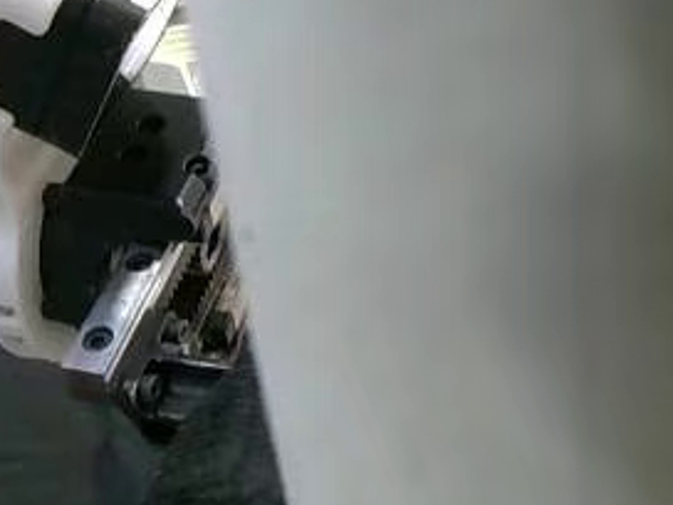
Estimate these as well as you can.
Of point (16, 137) and point (191, 488), which sits deeper in the scene?
The farther one is point (16, 137).
At what distance from the camera does point (367, 115) appear? (in centimeters)
Roughly 4.9 centimetres.
How far away from the viewer does point (268, 479) sit? (in centimeters)
It's about 7.5 centimetres away.
How far is point (451, 303) from me, looking through this camera? (in centimeters)
Somewhere near 5.2 centimetres.
What depth does the camera see point (340, 248) at? (in centimeters)
Depth: 5.5 centimetres.
what depth is point (597, 43) at
(in centimeters)
The depth is 4.2 centimetres.
What is the direct line distance between point (451, 303) and point (268, 479)? (in centimeters)
The distance is about 2.9 centimetres.
Estimate the distance that separates point (191, 488) and point (597, 43). (in centimeters)
Estimated: 4.7 centimetres.
